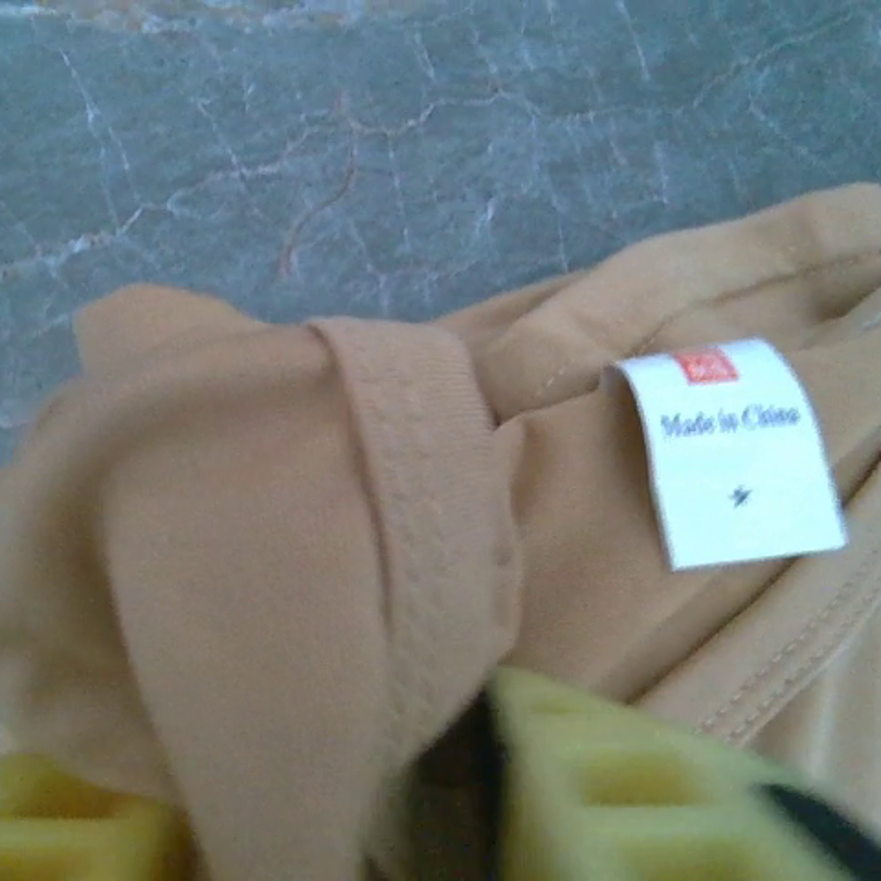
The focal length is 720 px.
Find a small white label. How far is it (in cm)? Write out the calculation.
Position in the image: (744, 490)
Endpoints: (699, 349), (759, 559)
Apparent size = sqrt((759 - 699)**2 + (559 - 349)**2) = 218 px
Actual size ~ 3.1 cm
Depth = focal length * actual size / apparent size = 720 * 3.1 / 218 = 10.2 cm
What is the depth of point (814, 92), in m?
0.184
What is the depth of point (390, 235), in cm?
14.7
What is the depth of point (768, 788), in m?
0.063
